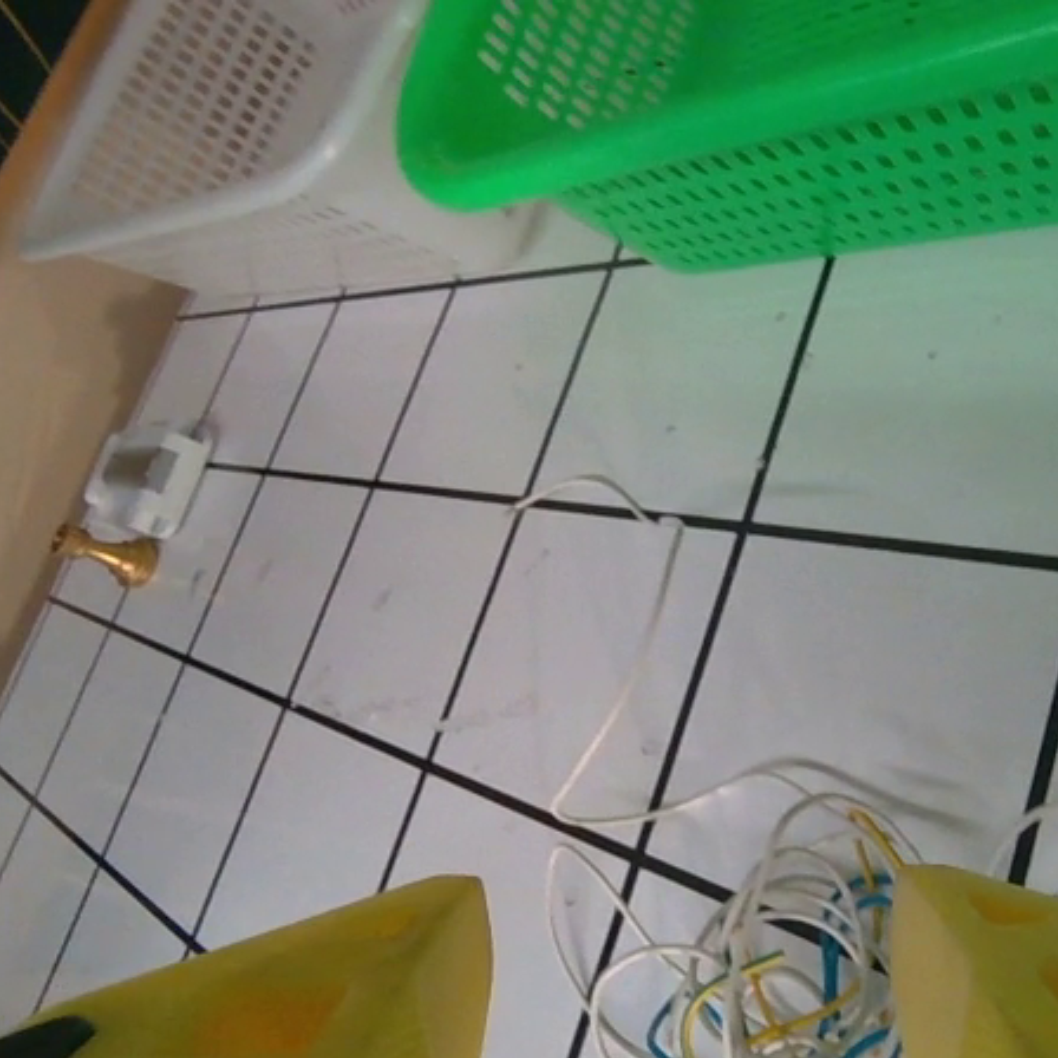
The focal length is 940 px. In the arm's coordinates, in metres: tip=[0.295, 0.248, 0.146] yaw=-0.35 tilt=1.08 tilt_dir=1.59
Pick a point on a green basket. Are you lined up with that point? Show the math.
Green basket: at (716, 131)
Going straight down, the gripper lands at: (1056, 996)
Offset right in the picture ≈ -0.009 m
Offset up in the picture ≈ 0.164 m
Picture right, in the arm's axes = (cos(yaw), sin(yaw)) = (cos(-0.35), sin(-0.35)) = (0.939, -0.343)
Picture up, in the arm's axes = (-sin(yaw), cos(yaw)) = (0.343, 0.939)
Move = offset right × picture right + offset up × picture up = -0.009 × (0.939, -0.343) + 0.164 × (0.343, 0.939) = (0.048, 0.157) m
Target = tip + move = (0.295, 0.248) + (0.048, 0.157) = (0.343, 0.405) m
Distance to move = √(0.048² + 0.157²) = 0.164 m
Lined up (within 0.02 m)? 0.164 ≥ 0.02, so no
